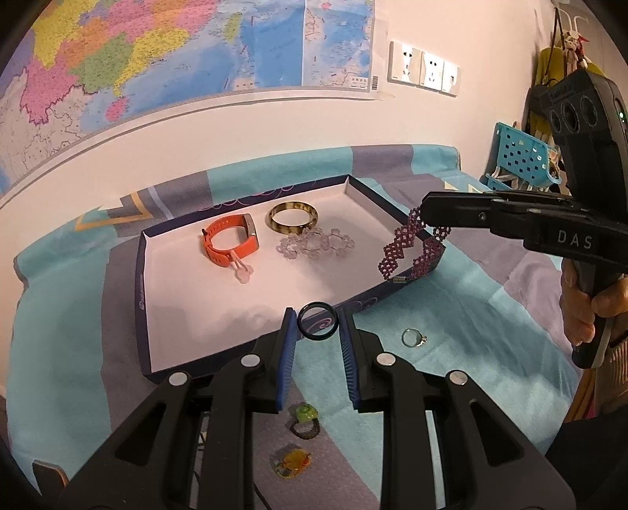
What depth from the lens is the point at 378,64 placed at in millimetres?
328

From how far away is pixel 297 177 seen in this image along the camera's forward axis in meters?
0.381

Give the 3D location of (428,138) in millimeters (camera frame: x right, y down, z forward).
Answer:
(273, -279, 495)

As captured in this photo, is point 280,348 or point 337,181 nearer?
point 280,348

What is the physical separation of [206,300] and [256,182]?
0.698 ft

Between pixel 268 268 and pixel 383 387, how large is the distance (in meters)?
0.187

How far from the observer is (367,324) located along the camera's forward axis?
0.652 feet

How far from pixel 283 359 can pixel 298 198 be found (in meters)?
0.267

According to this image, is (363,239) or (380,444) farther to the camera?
(363,239)

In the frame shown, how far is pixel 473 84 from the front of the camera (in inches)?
17.40

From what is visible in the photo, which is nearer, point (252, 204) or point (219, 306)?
point (219, 306)

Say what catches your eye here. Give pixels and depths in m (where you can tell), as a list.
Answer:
- teal bedspread [451, 314]: 0.205 m
- green-topped ring [305, 422]
- shallow navy tray [143, 275]: 0.197 m
- clear crystal bracelet [316, 247]
- purple beaded bracelet [412, 251]
- silver ring [413, 338]

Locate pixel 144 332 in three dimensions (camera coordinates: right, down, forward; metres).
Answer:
(-0.138, 0.064, 0.150)

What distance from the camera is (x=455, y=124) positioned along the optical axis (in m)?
0.507

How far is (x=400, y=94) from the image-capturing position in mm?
388

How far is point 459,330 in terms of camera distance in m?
0.191

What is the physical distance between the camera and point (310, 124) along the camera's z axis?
35.7 centimetres

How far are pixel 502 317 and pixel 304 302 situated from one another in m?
0.214
